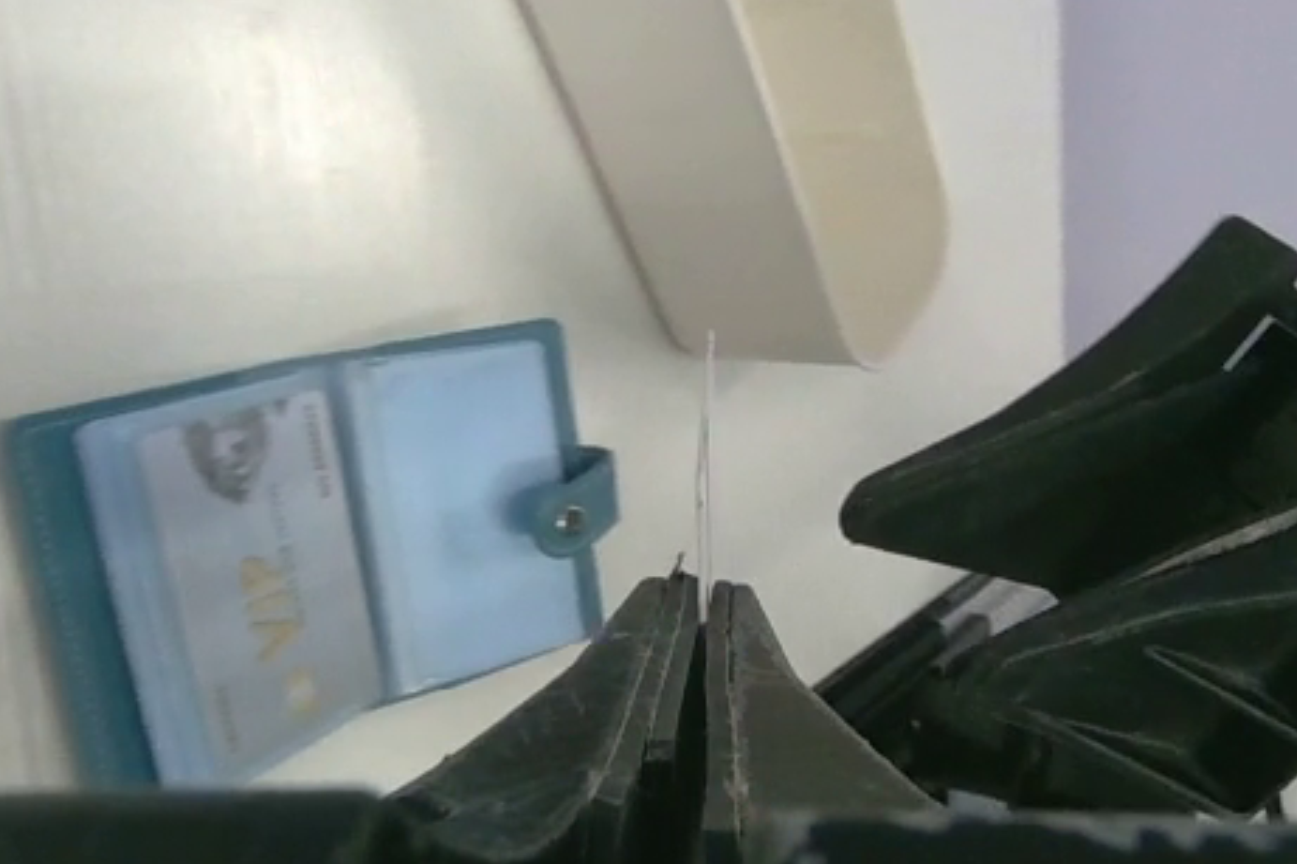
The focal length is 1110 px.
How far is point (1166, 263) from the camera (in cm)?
77.6
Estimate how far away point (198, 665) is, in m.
0.260
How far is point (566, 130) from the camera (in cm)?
36.9
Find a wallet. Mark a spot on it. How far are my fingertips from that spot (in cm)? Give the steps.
Where the fingertips would meet: pixel (704, 595), depth ≈ 15.0 cm
Wallet: pixel (291, 547), depth ≈ 28.1 cm
Ahead = object depth - fingertip depth = 28.1 - 15.0 = 13.1 cm
Right of the fingertips ≈ -11.0 cm
Down from the fingertips ≈ 0.2 cm
Total distance = sqrt(ahead^2 + right^2 + down^2) = sqrt(13.1^2 + (-11.0)^2 + 0.2^2) = 17.1 cm
